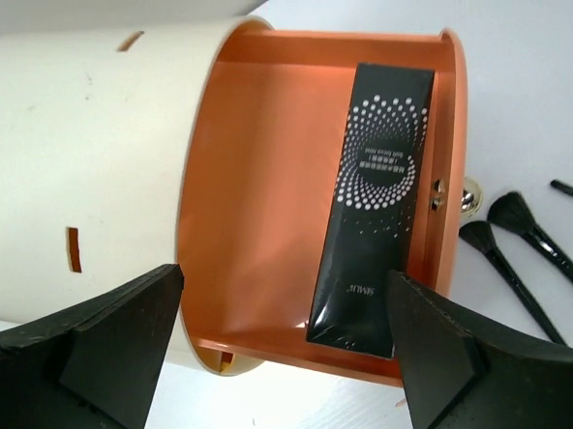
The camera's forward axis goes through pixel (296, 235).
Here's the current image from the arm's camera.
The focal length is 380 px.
Question: In millimetres, what are the coordinates of the brushes in a camera-aligned frame (x right, y down, z forward) whose origin is the gripper's fingertip point?
Answer: [241, -9, 205]

